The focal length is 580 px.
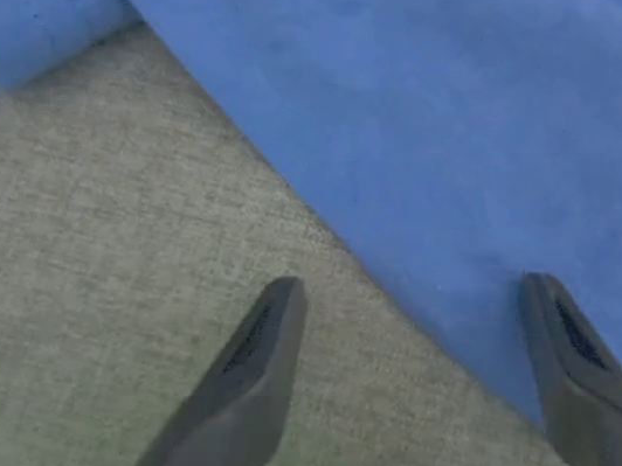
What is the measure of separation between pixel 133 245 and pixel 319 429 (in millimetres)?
54

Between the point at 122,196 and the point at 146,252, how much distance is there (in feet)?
0.045

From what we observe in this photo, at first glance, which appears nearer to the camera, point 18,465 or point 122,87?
point 18,465

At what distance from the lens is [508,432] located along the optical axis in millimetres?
111

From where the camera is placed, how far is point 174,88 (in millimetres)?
136

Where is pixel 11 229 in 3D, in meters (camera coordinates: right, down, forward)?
(-0.062, -0.001, 0.128)

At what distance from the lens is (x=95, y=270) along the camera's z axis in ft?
0.407

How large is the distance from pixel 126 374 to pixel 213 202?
0.127 feet

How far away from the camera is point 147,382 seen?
0.380ft

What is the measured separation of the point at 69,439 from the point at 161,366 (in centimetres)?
2.1

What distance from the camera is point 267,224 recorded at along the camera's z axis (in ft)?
0.413

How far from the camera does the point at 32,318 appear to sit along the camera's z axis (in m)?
0.122

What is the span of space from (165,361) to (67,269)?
28 millimetres

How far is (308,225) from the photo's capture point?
126mm

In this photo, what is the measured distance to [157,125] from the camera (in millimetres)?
134

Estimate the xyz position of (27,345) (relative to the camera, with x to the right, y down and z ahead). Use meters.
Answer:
(-0.055, 0.022, 0.120)

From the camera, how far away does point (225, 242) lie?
125 millimetres

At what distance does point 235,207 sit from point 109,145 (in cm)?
3.1

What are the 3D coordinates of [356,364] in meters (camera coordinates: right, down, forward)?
(0.009, 0.027, 0.116)
